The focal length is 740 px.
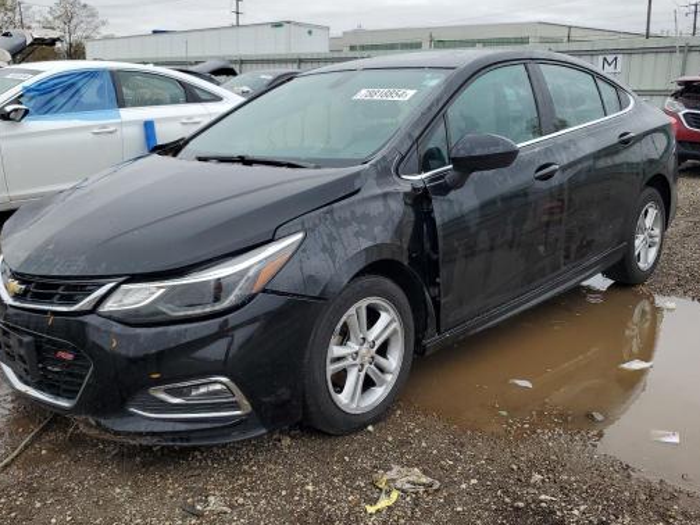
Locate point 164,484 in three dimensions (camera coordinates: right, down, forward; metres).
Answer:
(-0.73, 0.87, 2.89)

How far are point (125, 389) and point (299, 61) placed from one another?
22.9 meters

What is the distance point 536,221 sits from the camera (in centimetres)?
397

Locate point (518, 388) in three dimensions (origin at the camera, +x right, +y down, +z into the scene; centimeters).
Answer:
(87, 65, 380)

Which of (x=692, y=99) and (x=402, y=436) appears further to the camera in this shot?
(x=692, y=99)

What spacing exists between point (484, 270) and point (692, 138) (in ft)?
24.3

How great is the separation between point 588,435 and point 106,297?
7.07 feet

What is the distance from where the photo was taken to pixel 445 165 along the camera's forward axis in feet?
11.6

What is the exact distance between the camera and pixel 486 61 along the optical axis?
3982 millimetres

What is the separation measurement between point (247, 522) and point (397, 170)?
1.64 metres

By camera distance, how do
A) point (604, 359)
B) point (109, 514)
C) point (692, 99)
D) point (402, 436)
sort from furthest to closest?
point (692, 99), point (604, 359), point (402, 436), point (109, 514)

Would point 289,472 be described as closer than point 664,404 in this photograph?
Yes

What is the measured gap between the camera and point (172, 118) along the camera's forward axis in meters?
7.61

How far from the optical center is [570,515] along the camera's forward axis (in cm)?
268

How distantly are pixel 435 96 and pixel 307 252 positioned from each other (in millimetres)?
1213

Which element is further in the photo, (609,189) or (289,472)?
(609,189)

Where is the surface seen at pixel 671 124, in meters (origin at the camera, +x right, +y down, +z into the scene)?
(2.35, -1.01, 5.41)

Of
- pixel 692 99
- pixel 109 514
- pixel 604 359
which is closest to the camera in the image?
pixel 109 514

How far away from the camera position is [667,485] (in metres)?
2.91

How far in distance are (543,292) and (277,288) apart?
1.97 metres

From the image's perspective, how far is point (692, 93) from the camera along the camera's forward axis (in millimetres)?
9907

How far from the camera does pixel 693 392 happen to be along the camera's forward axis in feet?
12.4

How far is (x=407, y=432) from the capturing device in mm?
3291
